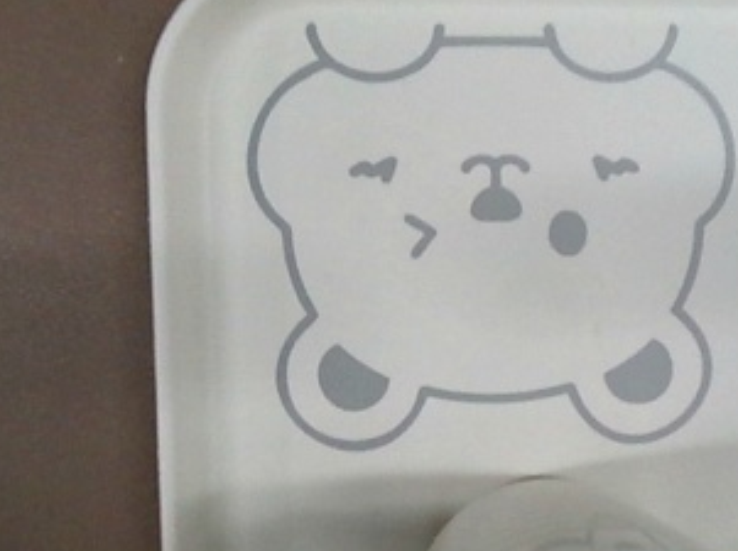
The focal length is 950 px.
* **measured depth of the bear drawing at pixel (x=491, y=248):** 203 millimeters
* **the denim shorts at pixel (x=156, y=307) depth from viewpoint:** not in view
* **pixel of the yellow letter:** no yellow letter in this image
